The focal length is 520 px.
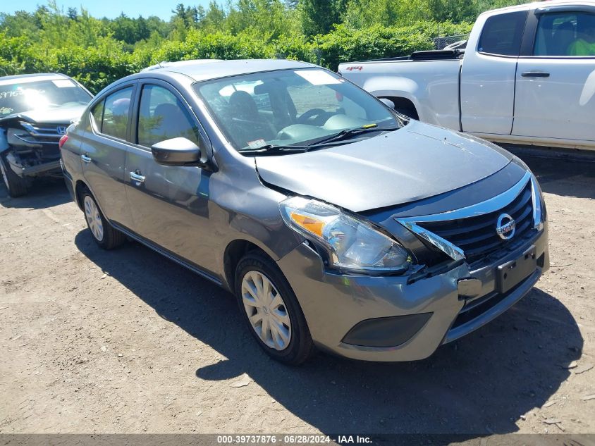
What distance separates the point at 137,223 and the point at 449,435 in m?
2.99

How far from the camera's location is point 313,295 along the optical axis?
273cm

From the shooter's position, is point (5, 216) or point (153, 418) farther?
point (5, 216)

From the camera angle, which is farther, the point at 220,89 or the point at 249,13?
the point at 249,13

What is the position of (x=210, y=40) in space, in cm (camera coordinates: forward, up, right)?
(1685, 591, -282)

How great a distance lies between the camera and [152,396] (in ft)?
10.3

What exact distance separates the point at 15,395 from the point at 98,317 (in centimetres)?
96

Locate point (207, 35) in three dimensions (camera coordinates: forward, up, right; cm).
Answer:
(1736, 626, -300)

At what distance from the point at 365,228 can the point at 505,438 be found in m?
1.20

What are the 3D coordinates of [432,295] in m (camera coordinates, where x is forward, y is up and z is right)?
(2.55, -0.36, 0.66)

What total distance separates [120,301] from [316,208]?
241 cm

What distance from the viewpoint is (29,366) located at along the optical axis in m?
3.63

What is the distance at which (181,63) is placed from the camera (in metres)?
4.52

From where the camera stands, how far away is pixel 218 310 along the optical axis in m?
4.05

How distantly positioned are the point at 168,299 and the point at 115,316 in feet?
1.40

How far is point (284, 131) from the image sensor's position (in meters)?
3.61

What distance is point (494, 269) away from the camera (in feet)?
8.90

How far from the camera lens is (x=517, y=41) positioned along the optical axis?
599 cm

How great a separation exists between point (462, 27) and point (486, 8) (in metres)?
18.2

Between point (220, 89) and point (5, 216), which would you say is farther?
point (5, 216)

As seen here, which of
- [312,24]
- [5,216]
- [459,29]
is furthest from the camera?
[312,24]

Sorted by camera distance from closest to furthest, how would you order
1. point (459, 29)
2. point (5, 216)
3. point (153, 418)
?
point (153, 418), point (5, 216), point (459, 29)

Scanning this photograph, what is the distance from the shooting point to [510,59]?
5.97m
